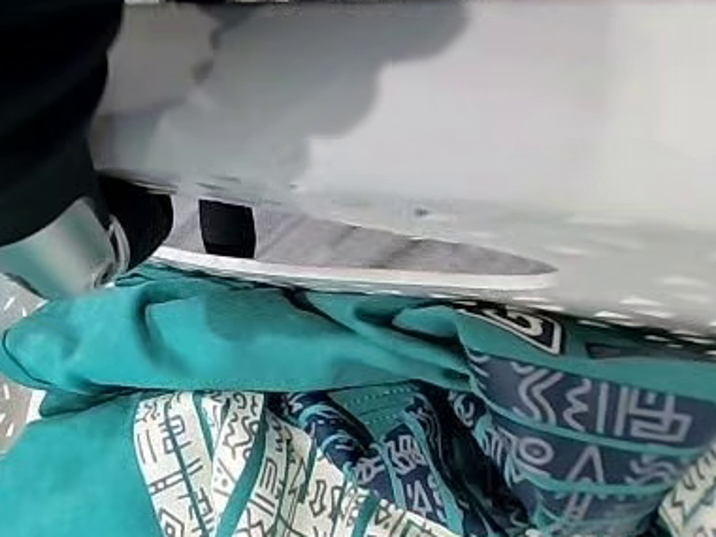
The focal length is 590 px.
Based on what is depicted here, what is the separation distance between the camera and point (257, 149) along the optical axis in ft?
0.287

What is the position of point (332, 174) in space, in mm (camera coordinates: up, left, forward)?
(14, 4, 86)

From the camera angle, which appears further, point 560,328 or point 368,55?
point 560,328

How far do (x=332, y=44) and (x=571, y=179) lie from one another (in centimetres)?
3.5

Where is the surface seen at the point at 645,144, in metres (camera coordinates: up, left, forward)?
(0.014, -0.031, 0.074)

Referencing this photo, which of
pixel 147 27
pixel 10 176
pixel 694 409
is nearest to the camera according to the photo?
pixel 10 176

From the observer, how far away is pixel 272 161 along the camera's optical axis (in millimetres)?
87

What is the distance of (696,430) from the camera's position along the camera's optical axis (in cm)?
14.8

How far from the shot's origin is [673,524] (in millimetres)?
165

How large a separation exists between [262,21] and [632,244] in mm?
58

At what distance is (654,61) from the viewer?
73 millimetres

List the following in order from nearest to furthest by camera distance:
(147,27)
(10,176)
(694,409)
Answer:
(10,176) → (147,27) → (694,409)

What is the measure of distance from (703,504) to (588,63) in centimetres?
12.8

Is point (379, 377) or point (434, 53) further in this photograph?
point (379, 377)

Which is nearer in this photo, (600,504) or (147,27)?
(147,27)

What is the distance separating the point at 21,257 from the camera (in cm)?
8.1

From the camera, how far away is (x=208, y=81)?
0.286 ft

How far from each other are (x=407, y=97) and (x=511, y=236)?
2.7cm

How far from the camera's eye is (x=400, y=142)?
81mm

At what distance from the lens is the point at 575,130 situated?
0.075 metres

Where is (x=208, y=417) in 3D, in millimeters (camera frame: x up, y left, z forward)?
(-49, 49, 190)

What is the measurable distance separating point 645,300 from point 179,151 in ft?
0.286
